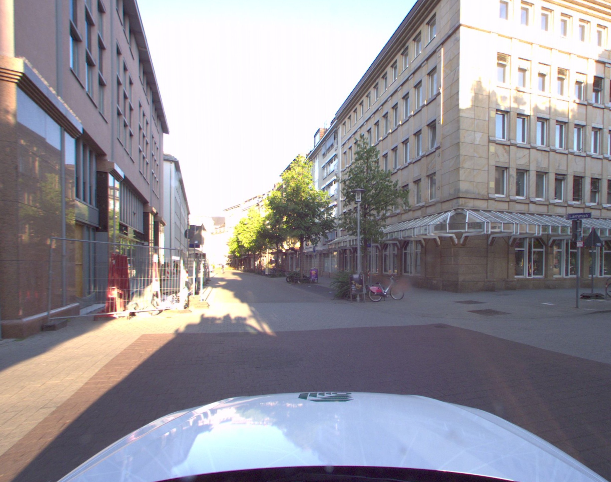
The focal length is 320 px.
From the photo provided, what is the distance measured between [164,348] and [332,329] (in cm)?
375

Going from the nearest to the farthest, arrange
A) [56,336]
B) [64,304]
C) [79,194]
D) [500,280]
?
[56,336] < [64,304] < [79,194] < [500,280]

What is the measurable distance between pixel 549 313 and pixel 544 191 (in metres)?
11.6

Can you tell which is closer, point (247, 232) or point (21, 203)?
point (21, 203)

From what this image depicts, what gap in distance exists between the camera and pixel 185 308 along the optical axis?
10.4 meters

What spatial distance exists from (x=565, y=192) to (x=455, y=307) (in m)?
13.3

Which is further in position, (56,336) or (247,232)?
(247,232)

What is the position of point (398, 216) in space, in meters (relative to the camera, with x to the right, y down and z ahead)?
(6.53, -1.65, 22.49)

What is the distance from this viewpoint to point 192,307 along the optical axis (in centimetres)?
1153

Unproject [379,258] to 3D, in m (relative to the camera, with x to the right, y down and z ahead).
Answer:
(5.87, 1.43, 25.13)

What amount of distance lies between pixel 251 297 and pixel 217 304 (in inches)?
136

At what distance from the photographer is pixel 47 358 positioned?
16.9 feet

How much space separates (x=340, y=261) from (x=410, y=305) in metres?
21.7

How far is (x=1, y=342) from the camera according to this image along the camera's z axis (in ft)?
20.1

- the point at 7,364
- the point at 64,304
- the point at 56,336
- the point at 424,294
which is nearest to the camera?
the point at 7,364

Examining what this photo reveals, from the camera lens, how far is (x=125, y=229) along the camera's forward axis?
18.0 meters

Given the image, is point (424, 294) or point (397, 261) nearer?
point (424, 294)

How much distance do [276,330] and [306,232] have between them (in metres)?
20.3

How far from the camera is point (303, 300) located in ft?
48.4

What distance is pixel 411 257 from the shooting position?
20.8 m

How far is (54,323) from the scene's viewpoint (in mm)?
7490

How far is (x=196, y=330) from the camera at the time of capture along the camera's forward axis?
745cm

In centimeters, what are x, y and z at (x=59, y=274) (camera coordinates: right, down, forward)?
(-617, 86, 843)
